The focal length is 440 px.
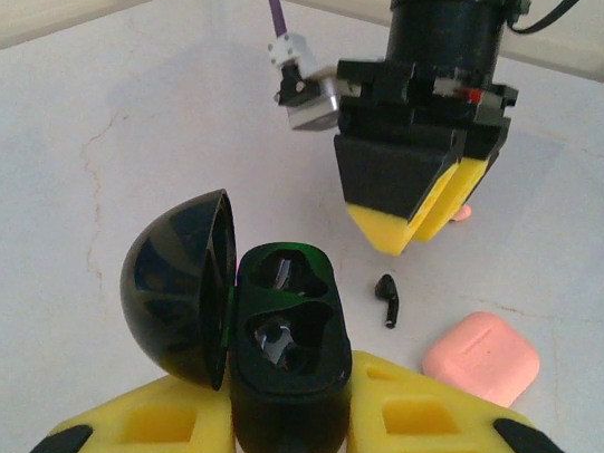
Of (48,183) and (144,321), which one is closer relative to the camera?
(144,321)

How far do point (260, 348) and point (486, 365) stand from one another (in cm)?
19.0

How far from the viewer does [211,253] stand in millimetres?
72

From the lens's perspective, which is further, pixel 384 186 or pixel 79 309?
pixel 79 309

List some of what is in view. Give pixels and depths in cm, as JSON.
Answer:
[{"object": "black charging case", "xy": [291, 359], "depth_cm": 7.7}, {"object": "pink rounded case", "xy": [482, 357], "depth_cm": 23.0}]

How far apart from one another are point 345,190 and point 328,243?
0.08 meters

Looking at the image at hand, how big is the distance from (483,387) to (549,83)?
458 mm

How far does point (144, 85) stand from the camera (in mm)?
451

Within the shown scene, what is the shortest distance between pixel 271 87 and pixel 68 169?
8.87 inches

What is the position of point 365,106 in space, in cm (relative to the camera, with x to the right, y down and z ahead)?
(3.2, -6.1, 22.2)

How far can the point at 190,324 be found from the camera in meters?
0.06

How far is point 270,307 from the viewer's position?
8.1cm

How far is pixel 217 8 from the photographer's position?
637 mm

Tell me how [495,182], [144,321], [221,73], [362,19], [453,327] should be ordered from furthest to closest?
1. [362,19]
2. [221,73]
3. [495,182]
4. [453,327]
5. [144,321]

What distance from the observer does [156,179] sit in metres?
0.34

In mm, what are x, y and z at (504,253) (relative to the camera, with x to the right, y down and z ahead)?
(143, 19, 315)

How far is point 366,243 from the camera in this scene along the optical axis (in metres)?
0.31

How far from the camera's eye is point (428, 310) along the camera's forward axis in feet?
0.90
